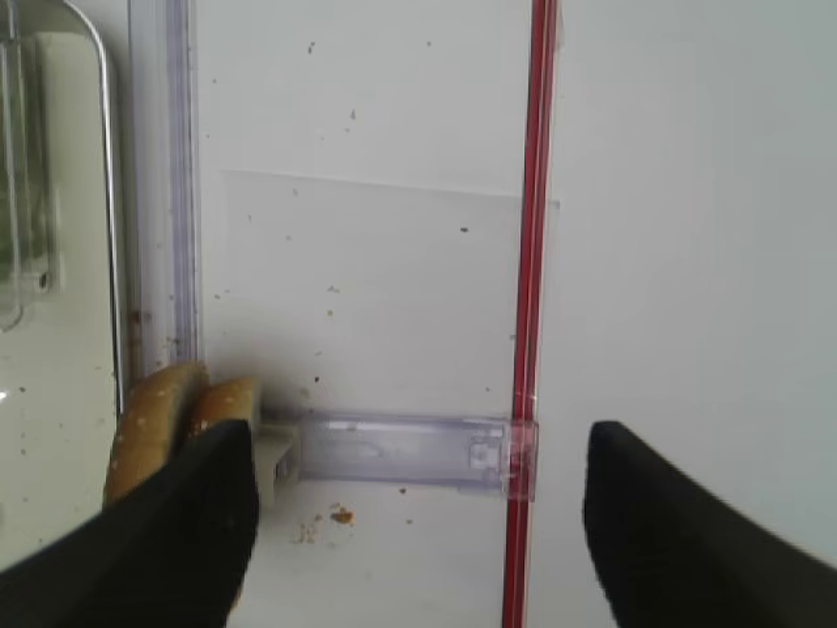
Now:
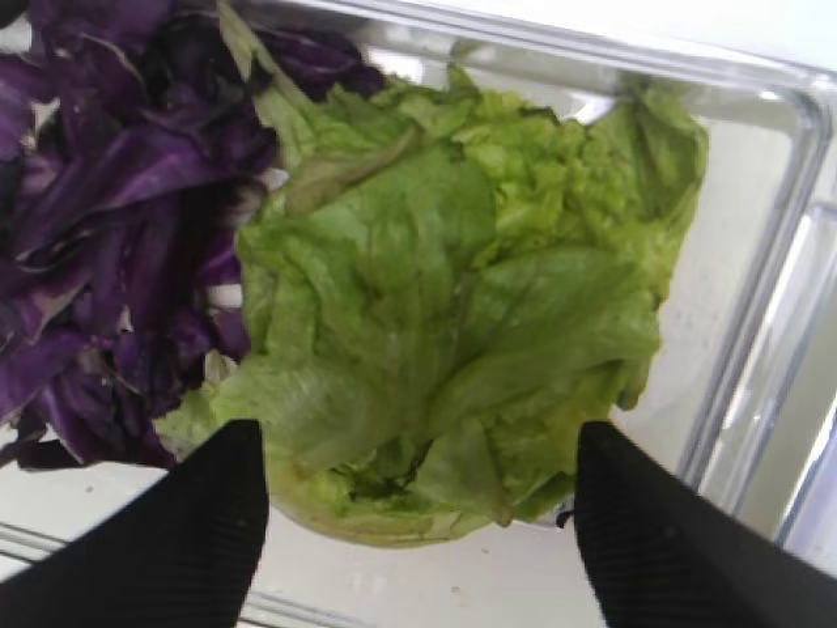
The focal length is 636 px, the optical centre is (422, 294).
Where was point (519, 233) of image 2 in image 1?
out of view
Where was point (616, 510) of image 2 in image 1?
on the gripper
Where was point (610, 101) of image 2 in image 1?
out of view
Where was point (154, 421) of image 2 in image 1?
out of view
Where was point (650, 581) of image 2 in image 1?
on the gripper
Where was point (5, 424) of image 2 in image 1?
out of view
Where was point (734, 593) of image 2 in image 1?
on the gripper
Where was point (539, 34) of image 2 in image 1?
out of view
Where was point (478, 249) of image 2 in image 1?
out of view
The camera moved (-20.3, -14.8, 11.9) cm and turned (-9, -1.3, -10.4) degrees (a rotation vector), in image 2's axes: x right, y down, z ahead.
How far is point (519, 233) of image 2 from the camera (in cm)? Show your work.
Same point in image 1: out of view, so can't triangulate
Depth by eye ≈ 14.5 cm
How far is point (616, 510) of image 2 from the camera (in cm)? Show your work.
Same point in image 1: it moves with the camera, so can't triangulate
Depth by eye ≈ 9.7 cm
